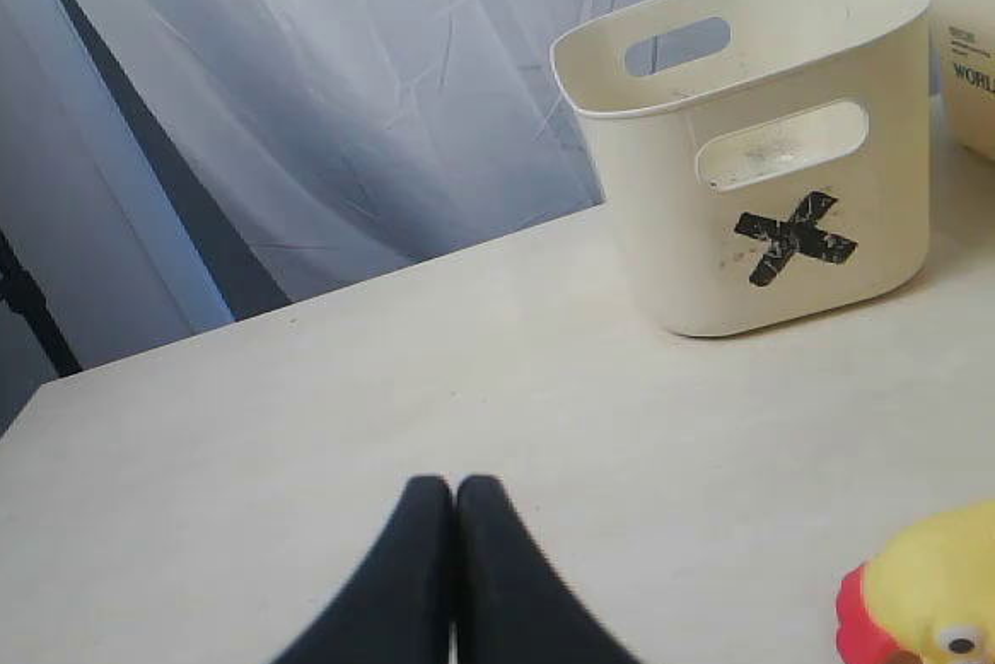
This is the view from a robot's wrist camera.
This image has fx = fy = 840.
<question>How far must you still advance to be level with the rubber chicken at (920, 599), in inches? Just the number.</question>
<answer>4.6</answer>
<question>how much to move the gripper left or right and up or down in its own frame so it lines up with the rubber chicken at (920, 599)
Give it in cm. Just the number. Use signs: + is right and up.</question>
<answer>14.8, -10.8</answer>
